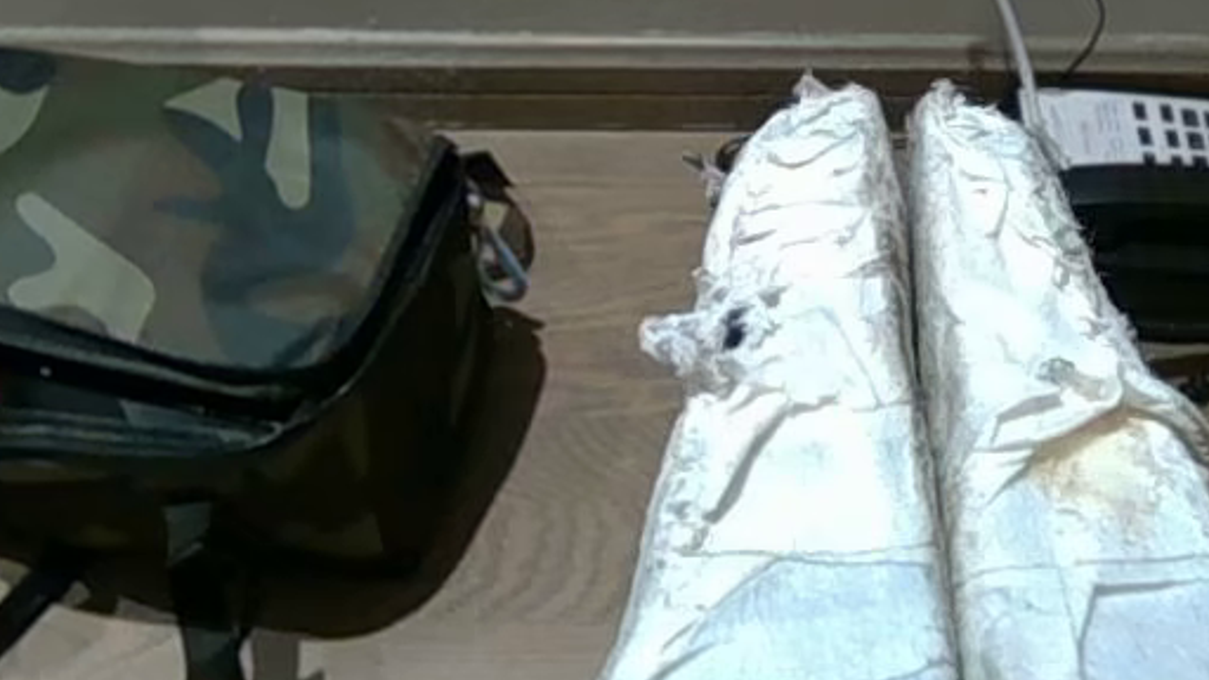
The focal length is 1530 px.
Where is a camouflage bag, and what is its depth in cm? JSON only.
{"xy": [133, 279], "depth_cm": 72.7}
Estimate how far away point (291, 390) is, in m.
0.703
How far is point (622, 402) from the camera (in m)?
0.903
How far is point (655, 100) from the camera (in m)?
1.021
